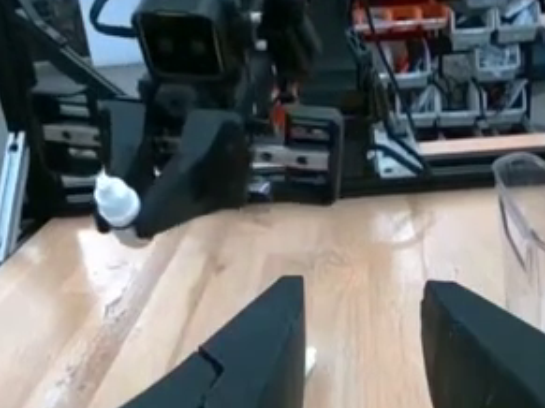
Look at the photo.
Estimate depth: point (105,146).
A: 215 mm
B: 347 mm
B
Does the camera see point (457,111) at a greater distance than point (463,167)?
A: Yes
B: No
A
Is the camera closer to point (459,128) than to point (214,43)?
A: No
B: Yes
A
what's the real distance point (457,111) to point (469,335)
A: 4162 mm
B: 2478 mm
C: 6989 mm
B
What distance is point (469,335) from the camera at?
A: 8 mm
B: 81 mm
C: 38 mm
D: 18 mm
B
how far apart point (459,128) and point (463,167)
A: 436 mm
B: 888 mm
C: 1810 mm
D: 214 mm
C
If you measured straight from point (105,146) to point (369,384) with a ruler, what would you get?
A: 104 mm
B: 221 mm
B
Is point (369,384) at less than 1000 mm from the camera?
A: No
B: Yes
B
